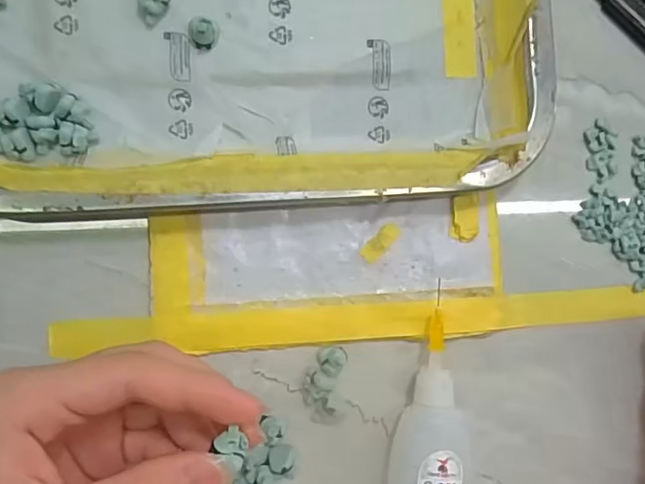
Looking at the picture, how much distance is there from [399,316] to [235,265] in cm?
7.5

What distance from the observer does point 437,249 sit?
0.25 metres

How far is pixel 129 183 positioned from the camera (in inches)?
8.40

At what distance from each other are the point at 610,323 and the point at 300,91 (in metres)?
0.18

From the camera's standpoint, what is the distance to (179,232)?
0.23 m

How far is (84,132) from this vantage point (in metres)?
0.22

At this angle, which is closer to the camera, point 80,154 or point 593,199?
point 80,154

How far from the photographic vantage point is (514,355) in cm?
25.7

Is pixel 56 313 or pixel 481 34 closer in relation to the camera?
pixel 56 313

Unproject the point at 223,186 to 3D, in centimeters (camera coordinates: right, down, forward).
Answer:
(-3.9, -2.2, 21.8)

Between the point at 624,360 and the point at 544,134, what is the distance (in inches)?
4.65

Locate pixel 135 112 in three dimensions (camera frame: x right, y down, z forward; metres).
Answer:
(-0.078, -0.054, 0.230)

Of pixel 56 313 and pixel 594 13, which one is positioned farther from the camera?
pixel 594 13

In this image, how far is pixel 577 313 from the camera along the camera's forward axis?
0.26 meters

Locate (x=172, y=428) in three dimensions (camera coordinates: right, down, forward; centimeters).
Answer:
(-5.3, 6.6, 19.5)

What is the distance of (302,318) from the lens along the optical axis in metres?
0.24

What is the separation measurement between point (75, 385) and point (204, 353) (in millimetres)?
72

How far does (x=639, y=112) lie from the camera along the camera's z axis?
0.27 meters

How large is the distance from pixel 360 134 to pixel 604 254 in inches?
5.23

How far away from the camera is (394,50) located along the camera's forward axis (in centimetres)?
24.8

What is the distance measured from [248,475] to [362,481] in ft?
0.17
